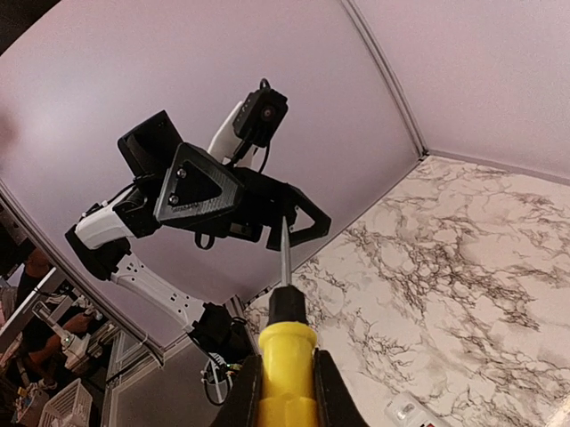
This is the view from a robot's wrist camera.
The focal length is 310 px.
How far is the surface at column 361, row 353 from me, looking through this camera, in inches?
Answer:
Around 19.0 inches
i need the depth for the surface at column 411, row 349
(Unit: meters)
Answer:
Around 0.432 meters
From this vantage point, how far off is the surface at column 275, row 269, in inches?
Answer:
Around 33.9 inches
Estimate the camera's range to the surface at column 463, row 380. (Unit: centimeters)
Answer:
Around 33.6 centimeters
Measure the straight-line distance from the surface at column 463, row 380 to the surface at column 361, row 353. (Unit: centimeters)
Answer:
Around 18.8 centimeters
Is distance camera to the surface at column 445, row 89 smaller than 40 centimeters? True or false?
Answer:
False
